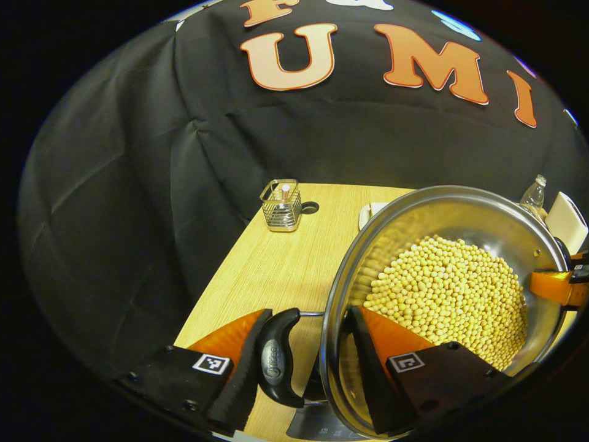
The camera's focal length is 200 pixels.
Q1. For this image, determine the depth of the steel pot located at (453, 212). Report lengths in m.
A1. 0.163 m, roughly.

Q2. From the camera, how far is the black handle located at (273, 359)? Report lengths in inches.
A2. About 3.2 in from the camera.

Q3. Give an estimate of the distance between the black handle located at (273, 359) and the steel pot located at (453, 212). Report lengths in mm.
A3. ~221 mm

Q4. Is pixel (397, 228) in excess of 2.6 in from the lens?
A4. Yes

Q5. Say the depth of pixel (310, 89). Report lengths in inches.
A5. Its depth is about 17.9 in.

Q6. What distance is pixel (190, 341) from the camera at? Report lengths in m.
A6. It's 0.243 m away.

